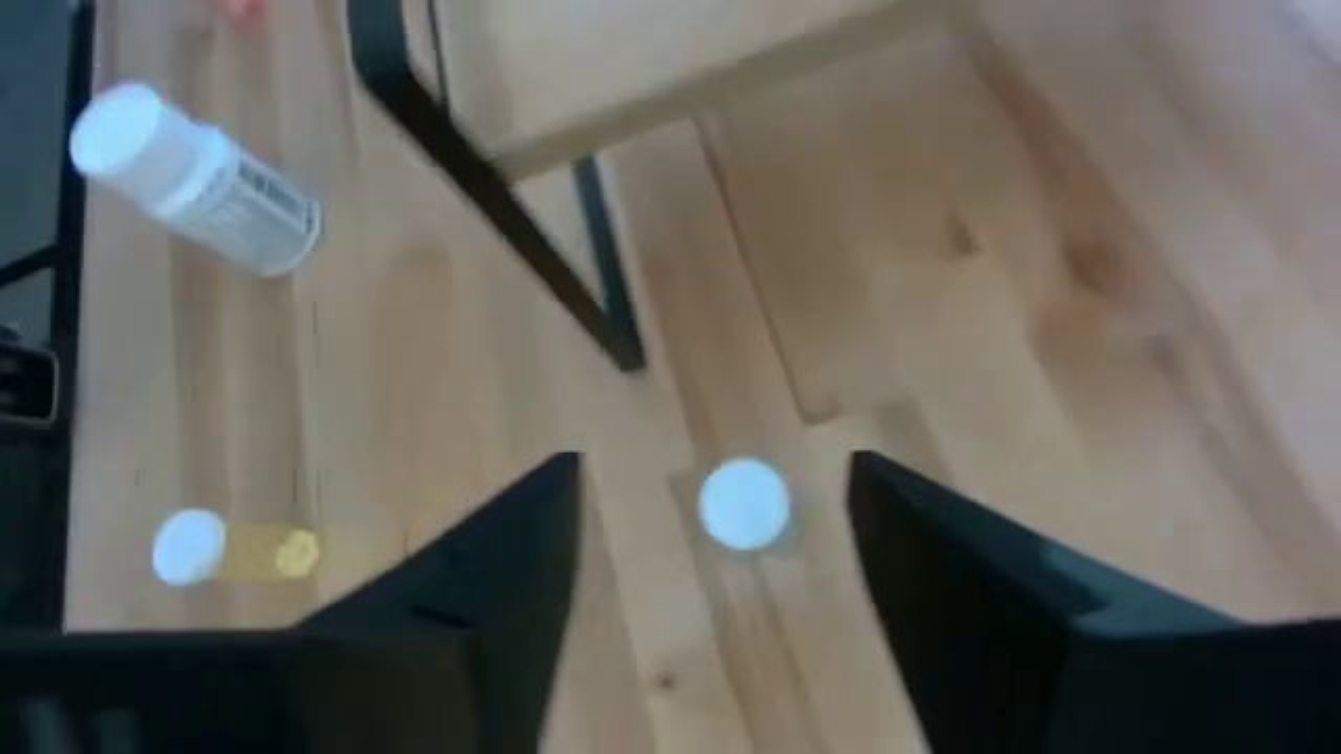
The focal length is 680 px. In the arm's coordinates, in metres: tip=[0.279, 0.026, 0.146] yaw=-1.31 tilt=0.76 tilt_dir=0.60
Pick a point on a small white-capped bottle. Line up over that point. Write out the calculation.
Small white-capped bottle: at (742, 505)
Where the gripper would land: (814, 559)
Gap right in the image ≈ -0.014 m
Gap up in the image ≈ 0.011 m
Image right, in the arm's axes = (cos(yaw), sin(yaw)) = (cos(-1.31), sin(-1.31)) = (0.258, -0.966)
Image up, in the arm's axes = (-sin(yaw), cos(yaw)) = (0.966, 0.258)
Move = gap right · image right + gap up · image up = -0.014 · (0.258, -0.966) + 0.011 · (0.966, 0.258) = (0.007, 0.016) m
New position = tip + move = (0.279, 0.026) + (0.007, 0.016) = (0.286, 0.042) m
Length of the move = √(0.007² + 0.016²) = 0.017 m
Lined up before the move (within 0.02 m)? 0.017 < 0.02, so yes
